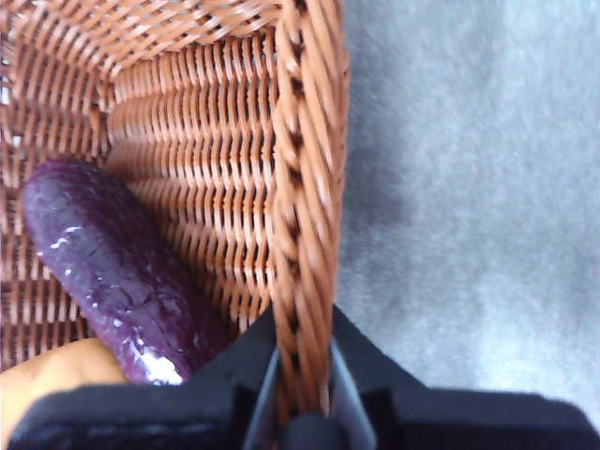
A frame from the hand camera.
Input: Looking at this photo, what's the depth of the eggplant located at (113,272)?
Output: 15.6 centimetres
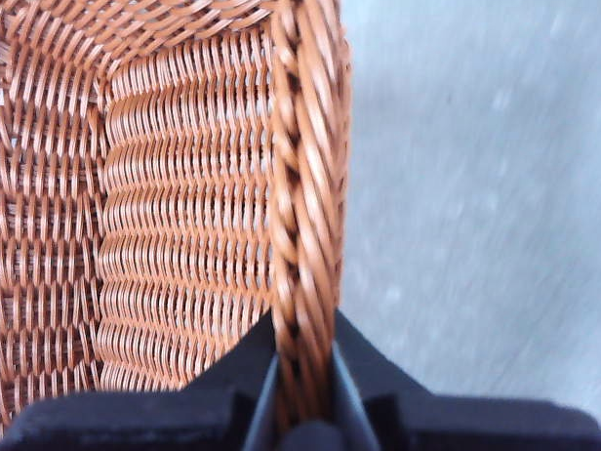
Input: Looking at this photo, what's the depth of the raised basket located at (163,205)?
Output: 20.8 centimetres
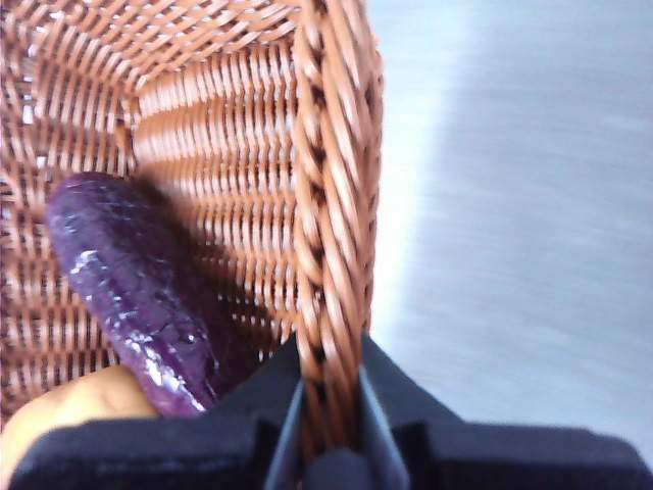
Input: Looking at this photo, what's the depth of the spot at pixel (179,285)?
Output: 17.1 centimetres
